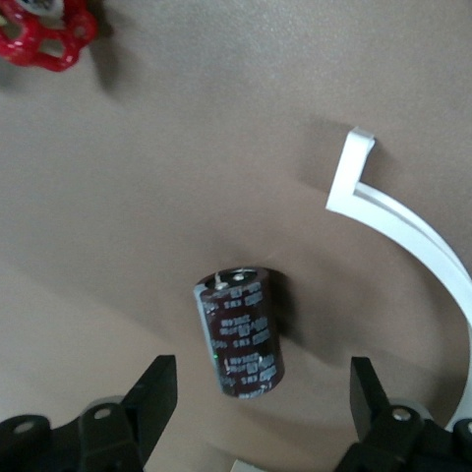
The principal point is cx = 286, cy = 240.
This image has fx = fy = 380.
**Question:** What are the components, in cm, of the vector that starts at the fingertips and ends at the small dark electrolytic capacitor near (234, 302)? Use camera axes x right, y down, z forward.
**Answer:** (-0.9, -3.9, -2.1)

